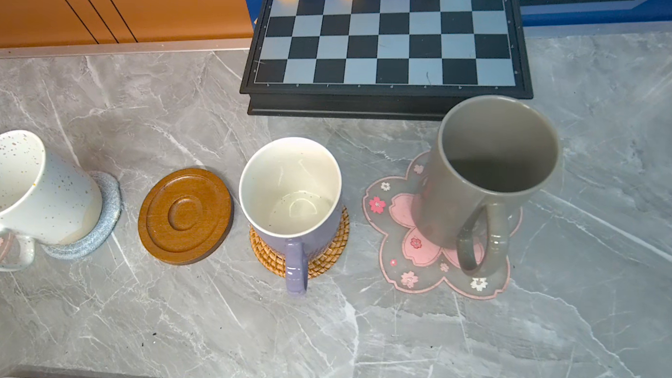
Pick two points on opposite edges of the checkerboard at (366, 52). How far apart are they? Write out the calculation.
True span ≈ 31.3 cm
Edges: (249, 58), (523, 46)
Span in pixels = √((523 − 249)² + (58 − 46)²) = 274 px
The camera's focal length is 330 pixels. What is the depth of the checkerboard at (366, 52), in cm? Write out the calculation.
Depth = focal length × true span ÷ span in pixels = 330 × 31.3 ÷ 274 = 37.7 cm
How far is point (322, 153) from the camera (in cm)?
28.0
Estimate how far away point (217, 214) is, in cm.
36.4
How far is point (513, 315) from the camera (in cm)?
29.4
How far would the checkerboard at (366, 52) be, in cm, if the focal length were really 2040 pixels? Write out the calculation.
Depth = focal length × true span ÷ span in pixels = 2040 × 31.3 ÷ 274 = 233.0 cm
